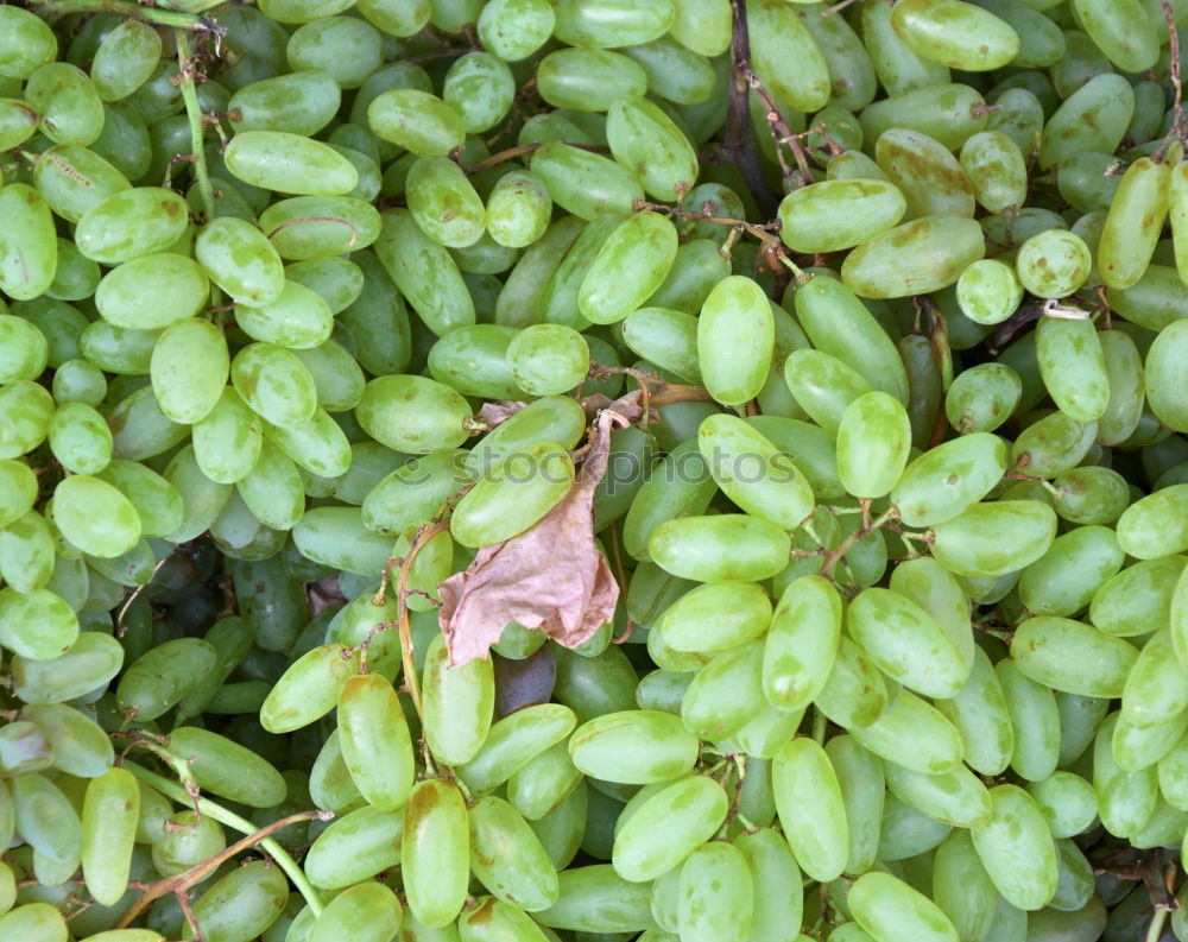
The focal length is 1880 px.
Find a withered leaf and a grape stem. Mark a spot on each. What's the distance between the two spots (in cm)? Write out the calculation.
Withered leaf: at (541, 568), depth ≈ 30.4 cm
Grape stem: at (209, 868), depth ≈ 31.2 cm
Gap in the image plane ≈ 7.5 cm
Depth gap = 31.2 - 30.4 = 0.8 cm
Straight-line distance = sqrt(gap in the image plane^2 + depth gap^2) = sqrt(7.5^2 + 0.8^2) = 7.5 cm
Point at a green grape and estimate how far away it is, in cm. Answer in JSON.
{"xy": [914, 257], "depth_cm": 31.3}
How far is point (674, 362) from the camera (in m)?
0.31
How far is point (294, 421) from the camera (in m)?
0.30
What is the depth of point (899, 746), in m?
0.30
